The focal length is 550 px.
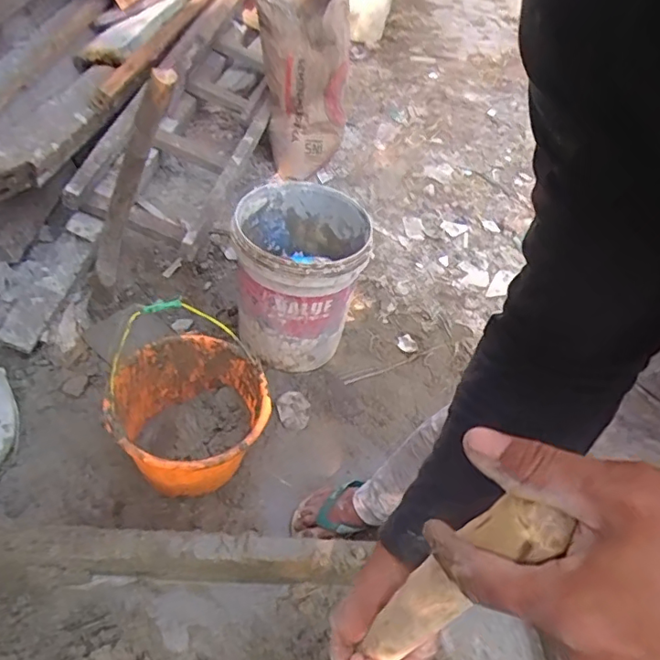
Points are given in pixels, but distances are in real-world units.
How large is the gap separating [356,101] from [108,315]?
5.709 ft

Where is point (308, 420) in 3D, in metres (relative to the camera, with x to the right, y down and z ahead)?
(-0.050, 0.208, 1.265)

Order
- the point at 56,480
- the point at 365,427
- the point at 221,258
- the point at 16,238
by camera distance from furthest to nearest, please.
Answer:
1. the point at 221,258
2. the point at 16,238
3. the point at 365,427
4. the point at 56,480

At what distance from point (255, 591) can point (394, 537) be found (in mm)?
576

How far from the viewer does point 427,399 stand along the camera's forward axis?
1364 millimetres

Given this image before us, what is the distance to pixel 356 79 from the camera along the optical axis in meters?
2.70

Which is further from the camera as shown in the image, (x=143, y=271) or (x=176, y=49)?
(x=176, y=49)

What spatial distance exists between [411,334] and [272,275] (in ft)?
1.80

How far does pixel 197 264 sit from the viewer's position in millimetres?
1570

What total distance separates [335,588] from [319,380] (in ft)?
1.72

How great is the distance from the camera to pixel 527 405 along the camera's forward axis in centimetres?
39.1

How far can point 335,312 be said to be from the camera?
1258mm

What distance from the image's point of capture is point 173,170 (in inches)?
74.97

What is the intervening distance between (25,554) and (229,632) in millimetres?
349

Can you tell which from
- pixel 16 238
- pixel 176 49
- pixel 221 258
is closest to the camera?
pixel 16 238

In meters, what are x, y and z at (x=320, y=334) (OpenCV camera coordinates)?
(-0.022, 0.010, 1.282)

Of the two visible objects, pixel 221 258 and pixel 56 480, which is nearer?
pixel 56 480

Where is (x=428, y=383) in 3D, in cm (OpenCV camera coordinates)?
(25.3, 13.8, 140.8)

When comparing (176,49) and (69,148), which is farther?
(176,49)

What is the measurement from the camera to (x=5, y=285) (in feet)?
4.57

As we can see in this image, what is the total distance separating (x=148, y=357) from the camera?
3.608 ft

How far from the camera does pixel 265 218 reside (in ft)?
4.36

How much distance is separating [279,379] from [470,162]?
1.46 metres
